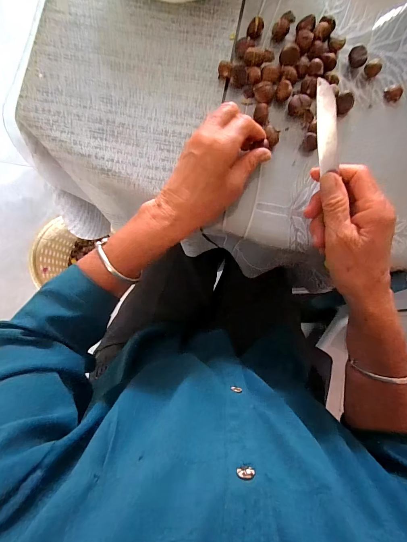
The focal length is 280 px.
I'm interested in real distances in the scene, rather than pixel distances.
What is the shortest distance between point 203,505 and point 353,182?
0.923 ft

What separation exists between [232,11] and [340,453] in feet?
1.665

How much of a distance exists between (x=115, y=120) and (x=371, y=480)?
1.479ft

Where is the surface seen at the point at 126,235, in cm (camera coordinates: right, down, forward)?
(-7.8, -3.6, 28.6)

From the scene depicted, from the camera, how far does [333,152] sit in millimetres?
262

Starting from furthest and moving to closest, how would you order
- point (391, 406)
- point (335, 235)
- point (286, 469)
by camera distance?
point (391, 406) → point (335, 235) → point (286, 469)

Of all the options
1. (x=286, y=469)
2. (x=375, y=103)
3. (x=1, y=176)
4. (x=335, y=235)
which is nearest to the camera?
(x=286, y=469)

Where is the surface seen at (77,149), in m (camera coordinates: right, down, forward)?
(-0.149, -0.144, 0.334)

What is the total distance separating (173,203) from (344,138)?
229 mm

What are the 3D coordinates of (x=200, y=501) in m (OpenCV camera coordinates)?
(-0.002, 0.147, 0.179)

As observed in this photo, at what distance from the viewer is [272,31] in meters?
0.342

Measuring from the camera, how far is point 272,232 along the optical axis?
323 millimetres

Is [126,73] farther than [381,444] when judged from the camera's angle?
Yes

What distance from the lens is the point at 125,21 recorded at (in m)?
0.350

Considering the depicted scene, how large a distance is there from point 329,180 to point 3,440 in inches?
13.06

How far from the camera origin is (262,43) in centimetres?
34.5

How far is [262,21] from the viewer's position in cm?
33.1

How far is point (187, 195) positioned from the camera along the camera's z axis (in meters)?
0.269

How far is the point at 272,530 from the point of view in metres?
0.171

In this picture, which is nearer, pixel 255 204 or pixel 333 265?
pixel 333 265

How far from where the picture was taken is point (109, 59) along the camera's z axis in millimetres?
344

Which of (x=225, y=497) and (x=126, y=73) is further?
(x=126, y=73)

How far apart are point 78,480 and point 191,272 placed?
0.423 metres
